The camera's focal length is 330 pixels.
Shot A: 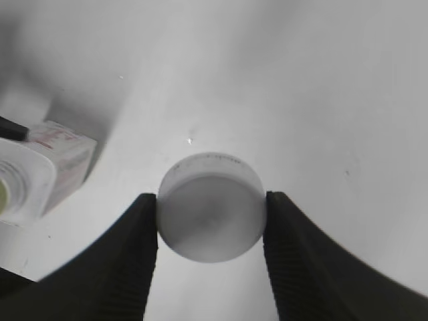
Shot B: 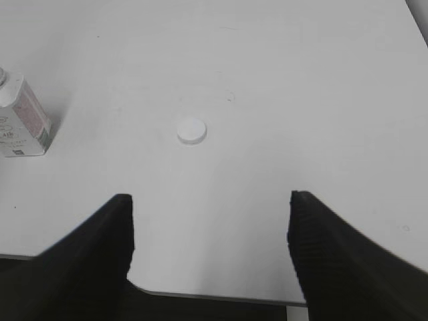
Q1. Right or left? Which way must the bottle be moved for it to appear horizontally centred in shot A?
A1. Right

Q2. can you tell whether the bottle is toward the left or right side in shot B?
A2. Left

